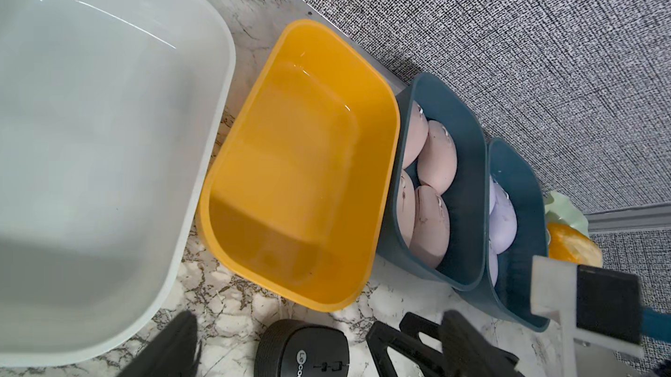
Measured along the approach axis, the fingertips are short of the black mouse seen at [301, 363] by 9 cm.
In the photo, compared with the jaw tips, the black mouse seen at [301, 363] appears lower.
